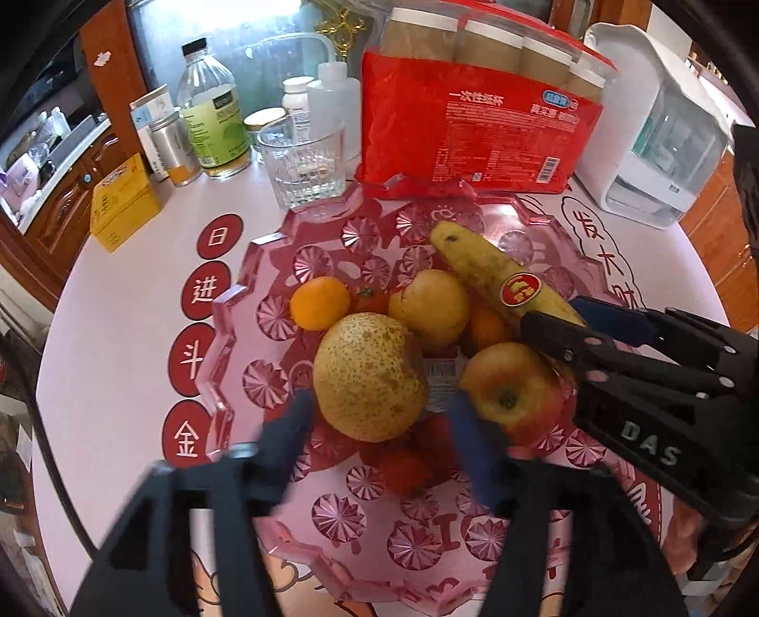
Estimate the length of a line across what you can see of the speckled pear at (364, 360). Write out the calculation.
True span ≈ 6.8 cm
Edge pixels: (353, 314), (384, 441)
Apparent span = √((384 − 353)² + (441 − 314)²) = 131 px
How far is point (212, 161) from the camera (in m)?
0.273
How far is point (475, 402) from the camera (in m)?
0.146
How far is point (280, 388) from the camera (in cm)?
15.5
